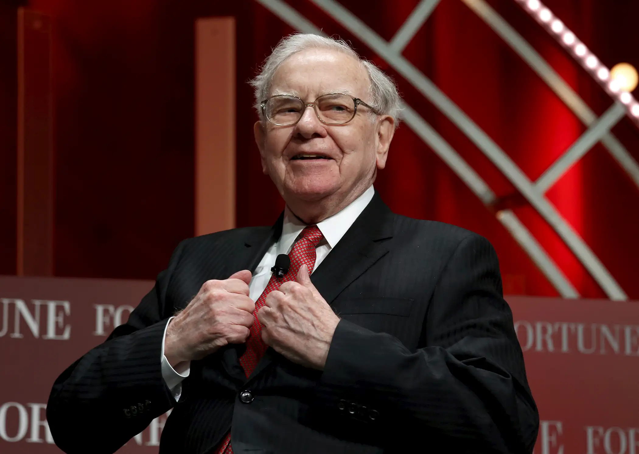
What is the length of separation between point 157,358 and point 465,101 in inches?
169

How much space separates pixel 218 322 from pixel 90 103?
4207 millimetres

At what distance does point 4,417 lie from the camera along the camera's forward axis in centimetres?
521

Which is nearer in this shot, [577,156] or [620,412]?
[620,412]

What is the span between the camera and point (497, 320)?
3.25 metres

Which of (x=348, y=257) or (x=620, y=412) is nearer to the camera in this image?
(x=348, y=257)

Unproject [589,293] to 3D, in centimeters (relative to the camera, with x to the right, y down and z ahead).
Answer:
(125, 31, 716)

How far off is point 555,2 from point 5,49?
8.54 feet

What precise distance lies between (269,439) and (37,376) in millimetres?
2360

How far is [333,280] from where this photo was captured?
11.2ft

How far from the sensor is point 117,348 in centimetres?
352

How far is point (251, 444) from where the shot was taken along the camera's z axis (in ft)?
10.2

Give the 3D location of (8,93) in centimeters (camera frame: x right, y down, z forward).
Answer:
(-142, -61, 703)

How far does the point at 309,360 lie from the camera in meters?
3.06

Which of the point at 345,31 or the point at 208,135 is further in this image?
the point at 345,31

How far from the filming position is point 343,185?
146 inches

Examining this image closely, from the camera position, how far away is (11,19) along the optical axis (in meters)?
7.16

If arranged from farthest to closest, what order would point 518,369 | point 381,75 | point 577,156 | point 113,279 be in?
point 577,156 → point 113,279 → point 381,75 → point 518,369

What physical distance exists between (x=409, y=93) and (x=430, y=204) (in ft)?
1.97

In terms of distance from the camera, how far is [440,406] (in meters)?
2.93

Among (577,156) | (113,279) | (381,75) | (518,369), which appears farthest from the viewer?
(577,156)

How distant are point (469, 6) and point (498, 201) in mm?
1120

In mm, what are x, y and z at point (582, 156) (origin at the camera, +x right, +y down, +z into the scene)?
(1198, -322, 7020)
